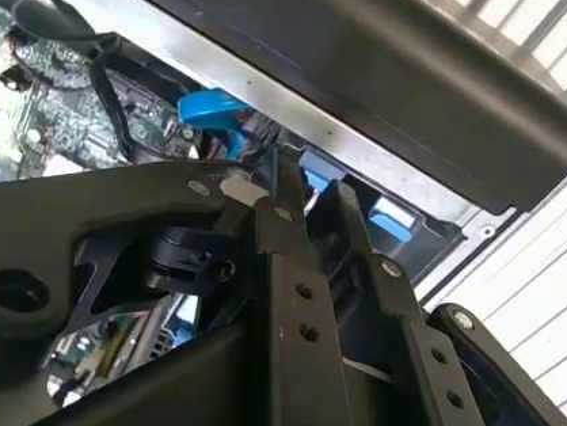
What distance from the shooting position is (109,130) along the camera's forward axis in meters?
0.345

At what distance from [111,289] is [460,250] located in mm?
120

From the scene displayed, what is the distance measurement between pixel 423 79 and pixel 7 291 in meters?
0.120

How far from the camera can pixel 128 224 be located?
3.85 inches

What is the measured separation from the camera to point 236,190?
12.8 cm

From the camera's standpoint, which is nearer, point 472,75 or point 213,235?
point 213,235

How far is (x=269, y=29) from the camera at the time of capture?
147mm

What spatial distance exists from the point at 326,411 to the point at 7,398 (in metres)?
0.041

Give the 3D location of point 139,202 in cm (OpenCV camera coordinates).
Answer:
(-2.7, -0.2, 10.2)

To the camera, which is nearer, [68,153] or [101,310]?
[101,310]

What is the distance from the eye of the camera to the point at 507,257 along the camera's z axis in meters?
0.380

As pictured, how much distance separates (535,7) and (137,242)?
0.876 ft

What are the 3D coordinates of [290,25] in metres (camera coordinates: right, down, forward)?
(0.002, -0.051, 0.146)

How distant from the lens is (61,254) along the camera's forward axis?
7.9 centimetres

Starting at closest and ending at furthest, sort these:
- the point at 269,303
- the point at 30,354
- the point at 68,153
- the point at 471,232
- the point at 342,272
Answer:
the point at 30,354 → the point at 269,303 → the point at 342,272 → the point at 471,232 → the point at 68,153

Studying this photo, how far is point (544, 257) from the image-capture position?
1.227 ft

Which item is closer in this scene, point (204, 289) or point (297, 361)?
point (297, 361)

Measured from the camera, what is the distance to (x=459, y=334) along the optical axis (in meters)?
0.113

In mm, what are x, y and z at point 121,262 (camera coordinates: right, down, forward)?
(-32, 10, 107)

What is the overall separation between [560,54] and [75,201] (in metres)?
0.292

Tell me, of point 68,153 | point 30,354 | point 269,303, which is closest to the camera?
point 30,354

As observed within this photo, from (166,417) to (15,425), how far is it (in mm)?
18

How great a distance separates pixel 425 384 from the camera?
86mm
